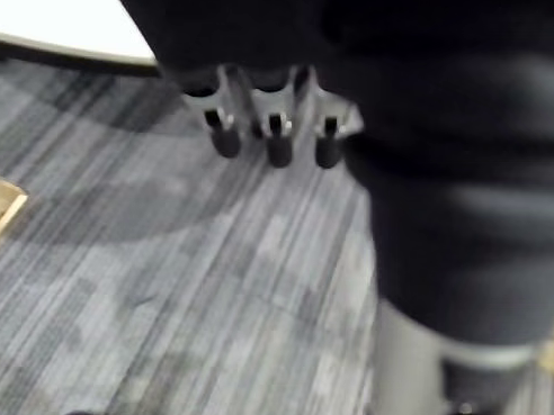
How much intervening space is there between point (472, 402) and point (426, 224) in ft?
0.164

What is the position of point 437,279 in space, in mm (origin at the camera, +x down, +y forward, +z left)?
(15, 71, -34)

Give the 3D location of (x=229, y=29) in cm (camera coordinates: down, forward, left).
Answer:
(-3.7, 7.3, 1.0)

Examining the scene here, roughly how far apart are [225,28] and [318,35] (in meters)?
0.021

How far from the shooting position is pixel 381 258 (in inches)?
3.15

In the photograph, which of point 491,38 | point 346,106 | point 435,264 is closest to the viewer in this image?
point 491,38

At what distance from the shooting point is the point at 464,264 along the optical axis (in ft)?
0.219

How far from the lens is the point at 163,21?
0.076 metres

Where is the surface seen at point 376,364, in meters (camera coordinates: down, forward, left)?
(0.044, 0.094, -0.028)

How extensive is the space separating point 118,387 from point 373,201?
598 mm

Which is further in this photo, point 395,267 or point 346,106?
point 346,106

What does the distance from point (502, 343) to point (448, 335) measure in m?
0.014

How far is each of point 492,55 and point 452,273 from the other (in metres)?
0.040

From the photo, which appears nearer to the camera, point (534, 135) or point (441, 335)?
point (534, 135)

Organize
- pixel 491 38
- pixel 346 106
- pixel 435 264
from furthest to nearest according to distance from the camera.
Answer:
1. pixel 346 106
2. pixel 435 264
3. pixel 491 38

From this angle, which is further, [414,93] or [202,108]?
[202,108]

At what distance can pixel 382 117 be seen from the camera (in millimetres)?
65

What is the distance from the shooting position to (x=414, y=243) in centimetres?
7.0

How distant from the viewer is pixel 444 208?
0.062 metres

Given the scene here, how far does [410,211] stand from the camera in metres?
0.066

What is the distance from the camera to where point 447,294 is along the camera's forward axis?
71mm

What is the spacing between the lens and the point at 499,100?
0.052 metres
